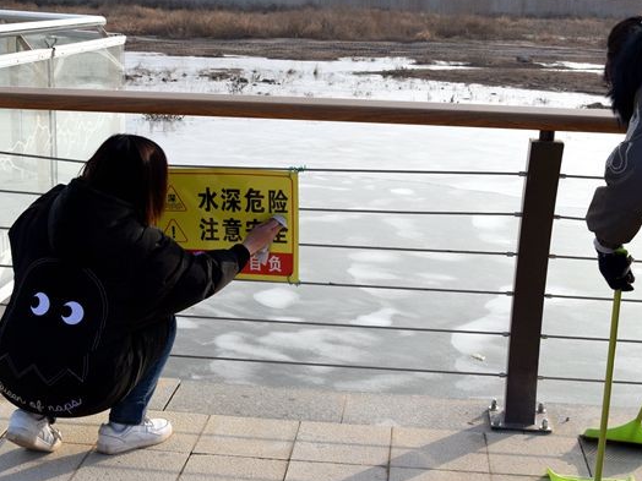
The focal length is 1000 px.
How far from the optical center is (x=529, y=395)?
12.0ft

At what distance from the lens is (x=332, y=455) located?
3.42 metres

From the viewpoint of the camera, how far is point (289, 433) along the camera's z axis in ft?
11.8

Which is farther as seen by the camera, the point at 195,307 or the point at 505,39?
the point at 505,39

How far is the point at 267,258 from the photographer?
355 cm

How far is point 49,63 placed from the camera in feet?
18.7

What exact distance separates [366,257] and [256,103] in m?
4.88

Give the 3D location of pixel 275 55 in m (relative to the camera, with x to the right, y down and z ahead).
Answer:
(-1.36, -5.46, 29.61)

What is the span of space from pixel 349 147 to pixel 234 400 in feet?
28.4

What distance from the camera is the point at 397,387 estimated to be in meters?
5.81

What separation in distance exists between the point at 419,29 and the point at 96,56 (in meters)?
34.4

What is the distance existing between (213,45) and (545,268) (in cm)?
2981

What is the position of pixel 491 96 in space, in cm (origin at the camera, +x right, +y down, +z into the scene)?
(371, -313, 2170)

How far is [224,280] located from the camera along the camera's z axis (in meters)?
3.14

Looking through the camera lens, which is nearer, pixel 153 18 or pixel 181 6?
pixel 153 18

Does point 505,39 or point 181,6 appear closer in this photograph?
point 505,39

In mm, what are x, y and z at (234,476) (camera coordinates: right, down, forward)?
(-282, 773, 3259)

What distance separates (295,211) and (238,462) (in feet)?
2.88

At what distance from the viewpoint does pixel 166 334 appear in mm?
3278

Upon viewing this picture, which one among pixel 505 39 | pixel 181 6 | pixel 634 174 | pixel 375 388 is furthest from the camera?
pixel 181 6

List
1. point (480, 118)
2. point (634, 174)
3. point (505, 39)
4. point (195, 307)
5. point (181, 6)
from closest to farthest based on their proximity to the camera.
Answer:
point (634, 174)
point (480, 118)
point (195, 307)
point (505, 39)
point (181, 6)

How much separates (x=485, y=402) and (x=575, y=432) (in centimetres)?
41

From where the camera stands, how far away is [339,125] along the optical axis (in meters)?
14.3
